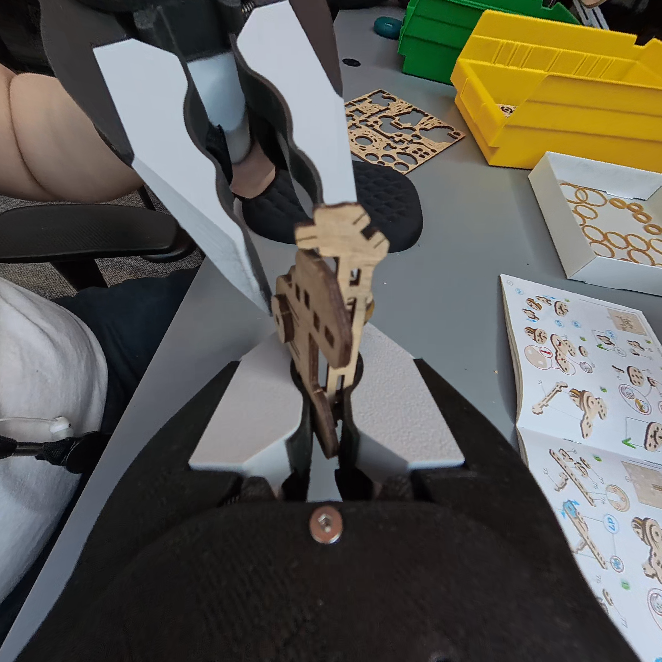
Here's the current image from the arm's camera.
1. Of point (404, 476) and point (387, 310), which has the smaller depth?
point (404, 476)
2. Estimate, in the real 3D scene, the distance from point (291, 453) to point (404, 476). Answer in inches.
1.1
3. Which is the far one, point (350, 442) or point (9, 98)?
point (9, 98)
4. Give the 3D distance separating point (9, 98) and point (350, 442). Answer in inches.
15.3
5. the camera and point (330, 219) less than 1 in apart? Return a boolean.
False
